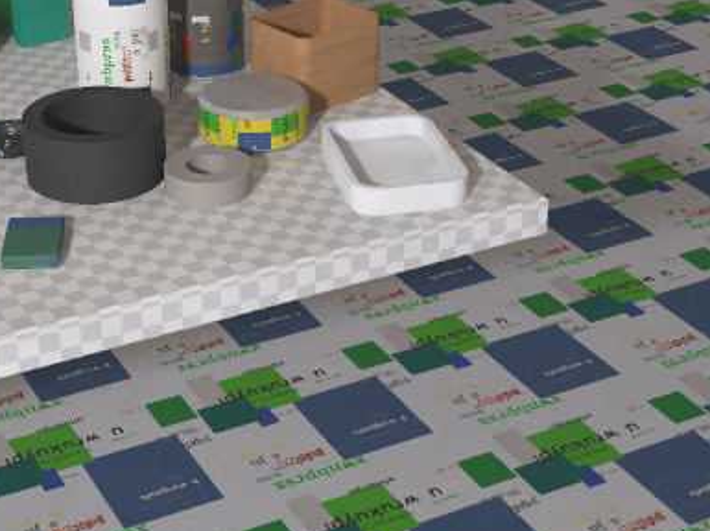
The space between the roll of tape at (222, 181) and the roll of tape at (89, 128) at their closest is 0.4 cm.
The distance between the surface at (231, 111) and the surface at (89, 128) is 10.9 cm.
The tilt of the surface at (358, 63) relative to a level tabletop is 90°.
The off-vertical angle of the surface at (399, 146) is 90°.
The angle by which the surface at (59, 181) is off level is 90°.
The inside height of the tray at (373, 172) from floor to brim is 1.5 cm.
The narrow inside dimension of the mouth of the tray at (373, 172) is 7.5 cm.
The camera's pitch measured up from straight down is 61°.
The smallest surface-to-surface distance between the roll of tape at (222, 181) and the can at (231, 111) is 2.6 cm.
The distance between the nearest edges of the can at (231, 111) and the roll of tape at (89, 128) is 4.0 cm.
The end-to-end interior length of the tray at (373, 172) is 11.0 cm.
